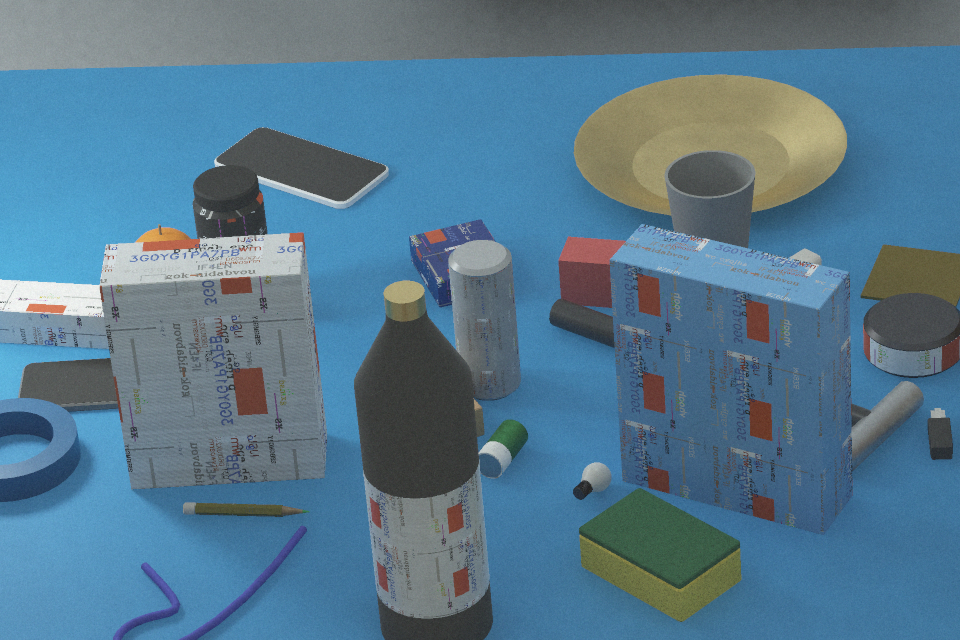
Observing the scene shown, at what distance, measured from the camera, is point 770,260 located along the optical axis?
2.70 metres

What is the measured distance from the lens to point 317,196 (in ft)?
10.59

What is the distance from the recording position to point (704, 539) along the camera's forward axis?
8.882 ft

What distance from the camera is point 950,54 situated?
132.94 inches

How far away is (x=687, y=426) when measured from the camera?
277.4cm

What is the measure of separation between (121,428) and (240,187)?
23.6 centimetres

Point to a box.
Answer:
(215, 360)

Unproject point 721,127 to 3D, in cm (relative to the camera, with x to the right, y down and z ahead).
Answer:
(22.9, -18.2, 328.6)

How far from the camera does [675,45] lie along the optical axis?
4808 mm

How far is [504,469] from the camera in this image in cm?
285.1

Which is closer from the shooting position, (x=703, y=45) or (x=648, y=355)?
(x=648, y=355)

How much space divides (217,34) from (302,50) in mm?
138

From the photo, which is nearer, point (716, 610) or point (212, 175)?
point (716, 610)

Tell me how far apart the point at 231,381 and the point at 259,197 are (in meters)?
0.26

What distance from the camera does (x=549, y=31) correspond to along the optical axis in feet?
15.96

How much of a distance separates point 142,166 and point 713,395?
0.79m

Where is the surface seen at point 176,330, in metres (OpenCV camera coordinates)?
(-0.244, 0.008, 2.791)
